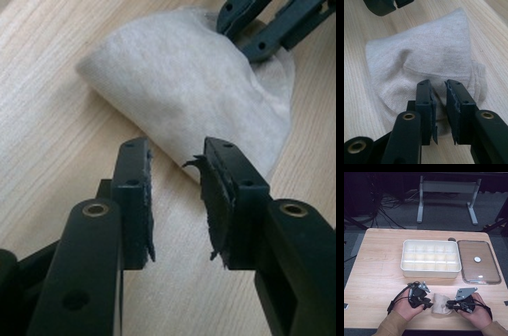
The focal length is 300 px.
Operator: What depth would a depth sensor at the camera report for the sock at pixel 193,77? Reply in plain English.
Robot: From the lens, the sock at pixel 193,77 is about 0.125 meters away.
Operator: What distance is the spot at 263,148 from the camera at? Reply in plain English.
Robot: Along the camera's viewing axis, the spot at 263,148 is 0.128 meters out.
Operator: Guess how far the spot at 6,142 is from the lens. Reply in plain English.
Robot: The scene depth at the spot at 6,142 is 0.126 meters.
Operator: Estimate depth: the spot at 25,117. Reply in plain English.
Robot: Along the camera's viewing axis, the spot at 25,117 is 0.132 meters out.
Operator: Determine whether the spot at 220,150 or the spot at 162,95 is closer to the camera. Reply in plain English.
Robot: Measured from the camera, the closer of the spot at 220,150 and the spot at 162,95 is the spot at 220,150.
